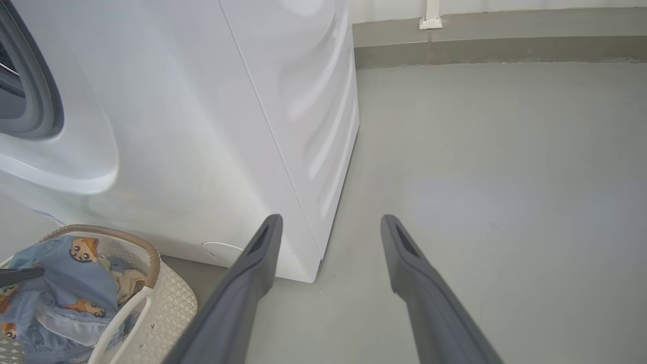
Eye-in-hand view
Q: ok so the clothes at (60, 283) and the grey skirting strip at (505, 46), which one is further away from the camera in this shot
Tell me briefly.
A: The grey skirting strip lies farther out.
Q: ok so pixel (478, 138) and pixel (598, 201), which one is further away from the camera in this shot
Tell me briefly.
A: Pixel (478, 138) lies farther out.
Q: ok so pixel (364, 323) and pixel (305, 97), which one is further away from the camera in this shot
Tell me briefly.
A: Pixel (364, 323) lies farther out.
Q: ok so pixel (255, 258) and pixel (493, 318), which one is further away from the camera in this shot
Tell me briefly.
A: Pixel (493, 318) lies farther out.
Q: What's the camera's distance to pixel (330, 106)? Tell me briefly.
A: Roughly 15.2 inches.
